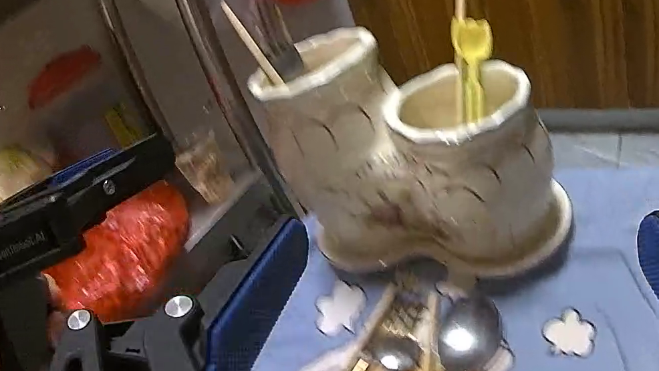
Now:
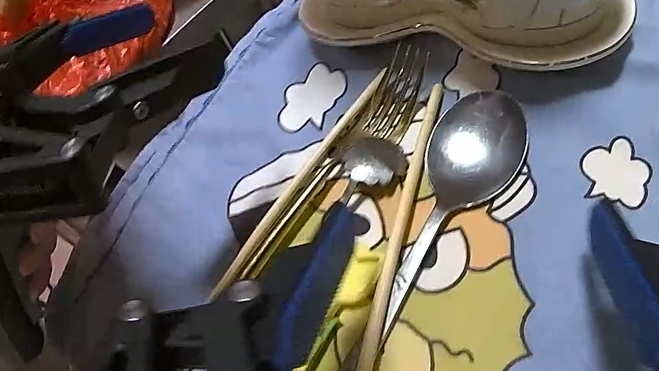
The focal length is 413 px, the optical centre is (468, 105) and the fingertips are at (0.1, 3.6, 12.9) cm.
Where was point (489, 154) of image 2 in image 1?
[477, 340]
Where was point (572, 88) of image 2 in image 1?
[530, 279]
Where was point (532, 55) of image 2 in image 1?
[497, 264]
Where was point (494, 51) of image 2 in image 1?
[470, 266]
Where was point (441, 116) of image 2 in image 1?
[440, 317]
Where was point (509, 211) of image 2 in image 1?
out of view
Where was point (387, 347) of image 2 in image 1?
out of view
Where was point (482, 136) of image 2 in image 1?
[471, 329]
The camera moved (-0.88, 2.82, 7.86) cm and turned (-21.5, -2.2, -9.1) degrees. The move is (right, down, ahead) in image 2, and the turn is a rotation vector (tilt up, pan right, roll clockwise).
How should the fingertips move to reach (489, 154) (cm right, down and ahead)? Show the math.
In image 1: (477, 340)
Lens distortion: too large to triangulate
Estimated depth ≈ 16.1 cm
Right of the camera = (x - centre x) · depth / focal length = (489 - 468) · 16.1 / 413 = 0.8 cm
Down from the camera = (y - centre y) · depth / focal length = (154 - 105) · 16.1 / 413 = 1.9 cm
Offset = (right, down, depth) - fingertips = (0.8, 1.9, 16.1) - (0.1, 3.6, 12.9) = (0.7, -1.7, 3.2) cm
Is that point where the fingertips would close? no
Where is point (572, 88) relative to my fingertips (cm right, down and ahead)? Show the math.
In image 1: (530, 279)
Lens distortion: large, but it has little effect on this depth
Without the rotation = (530, 279) rotated by (21.5, 2.2, 9.1) degrees = (526, 124)
Disparity in x = 526 - 572 = -46 px
Pixels from centre = 526 - 468 = 58 px
Depth = (focal length · move right - pixels from centre · move ahead) / disparity = (413 · (-0.88) - 58 · 7.86) / (-46) = (-363.44 - 455.88) / (-46) = -819.32 / (-46) = 17.8 cm
Right of the camera = (x - centre x) · depth / focal length = (572 - 468) · 17.8 / 413 = 4.5 cm
Down from the camera = (y - centre y) · depth / focal length = (88 - 105) · 17.8 / 413 = -0.7 cm
Offset = (right, down, depth) - fingertips = (4.5, -0.7, 17.8) - (0.1, 3.6, 12.9) = (4.4, -4.3, 4.9) cm
Is that point where the fingertips would close? no
